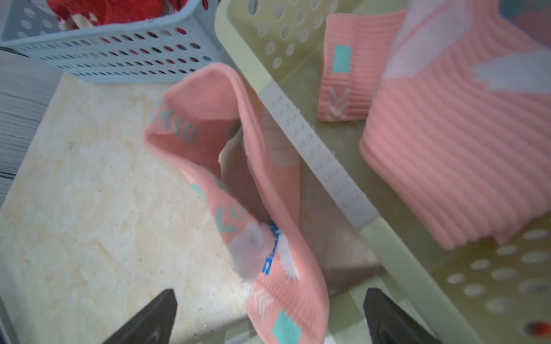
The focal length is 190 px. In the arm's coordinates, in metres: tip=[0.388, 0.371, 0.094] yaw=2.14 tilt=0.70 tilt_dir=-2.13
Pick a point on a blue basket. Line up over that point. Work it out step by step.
Blue basket: at (153, 50)
Spot straight below the gripper: (293, 271)
Gap right in the picture ≈ -0.121 m
Gap up in the picture ≈ 0.172 m
Picture right, in the arm's axes = (cos(yaw), sin(yaw)) = (cos(2.14), sin(2.14)) = (-0.539, 0.842)
Picture up, in the arm's axes = (-sin(yaw), cos(yaw)) = (-0.842, -0.539)
Move = gap right × picture right + gap up × picture up = -0.121 × (-0.539, 0.842) + 0.172 × (-0.842, -0.539) = (-0.080, -0.195) m
Target = tip + move = (0.388, 0.371) + (-0.080, -0.195) = (0.308, 0.176) m
Length of the move = √((-0.080)² + (-0.195)²) = 0.211 m
Lined up already (within 0.02 m)? 0.211 ≥ 0.02, so no
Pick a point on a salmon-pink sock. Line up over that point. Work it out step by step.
Salmon-pink sock: at (360, 37)
Spot straight below the gripper: (293, 271)
Gap right in the picture ≈ 0.051 m
Gap up in the picture ≈ 0.154 m
Picture right, in the arm's axes = (cos(yaw), sin(yaw)) = (cos(2.14), sin(2.14)) = (-0.539, 0.842)
Picture up, in the arm's axes = (-sin(yaw), cos(yaw)) = (-0.842, -0.539)
Move = gap right × picture right + gap up × picture up = 0.051 × (-0.539, 0.842) + 0.154 × (-0.842, -0.539) = (-0.157, -0.040) m
Target = tip + move = (0.388, 0.371) + (-0.157, -0.040) = (0.231, 0.331) m
Length of the move = √((-0.157)² + (-0.040)²) = 0.162 m
Lined up already (within 0.02 m)? 0.162 ≥ 0.02, so no
